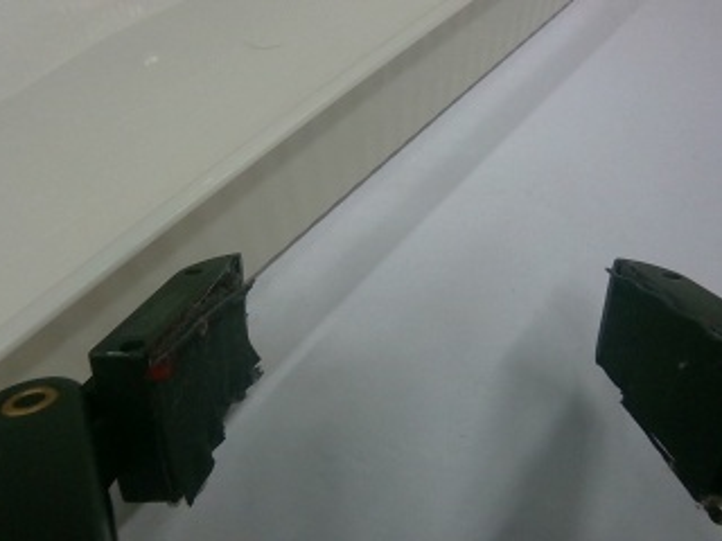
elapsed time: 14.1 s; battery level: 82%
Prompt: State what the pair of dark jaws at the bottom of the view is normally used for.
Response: Gripping and holding objects

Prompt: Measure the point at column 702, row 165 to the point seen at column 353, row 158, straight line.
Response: Approx. 104 mm.

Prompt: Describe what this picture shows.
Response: Two dark, worn gripper fingers are held open over a plain pale surface, beside a long off-white raised edge that runs diagonally across the view.

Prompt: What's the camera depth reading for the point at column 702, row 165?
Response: Approx. 141 mm.

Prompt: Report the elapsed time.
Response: The elapsed time is 14.1 s.

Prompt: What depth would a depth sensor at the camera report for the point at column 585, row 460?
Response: Approx. 99 mm.

